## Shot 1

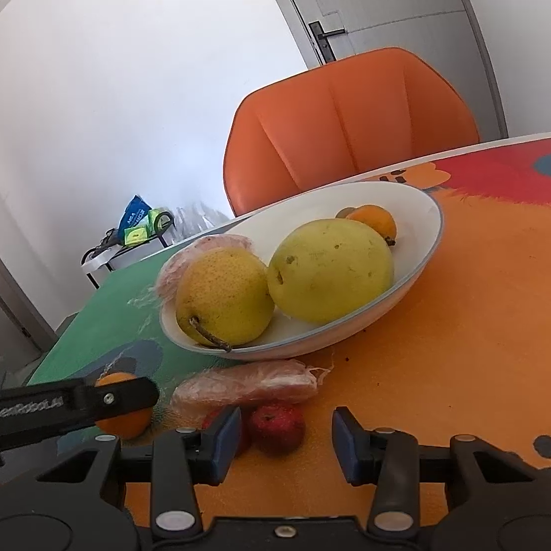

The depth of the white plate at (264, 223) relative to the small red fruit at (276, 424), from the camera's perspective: farther.
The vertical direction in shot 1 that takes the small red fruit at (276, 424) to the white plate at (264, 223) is up.
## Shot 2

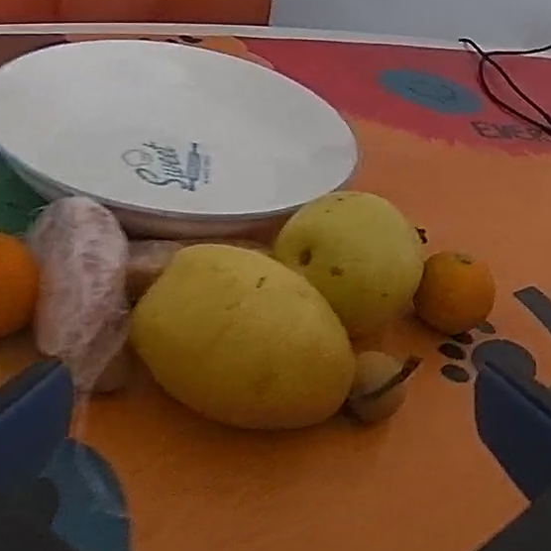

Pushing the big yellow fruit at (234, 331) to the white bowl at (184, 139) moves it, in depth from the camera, farther
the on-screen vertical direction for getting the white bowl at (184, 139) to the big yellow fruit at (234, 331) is down
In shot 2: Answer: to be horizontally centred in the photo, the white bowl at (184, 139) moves right.
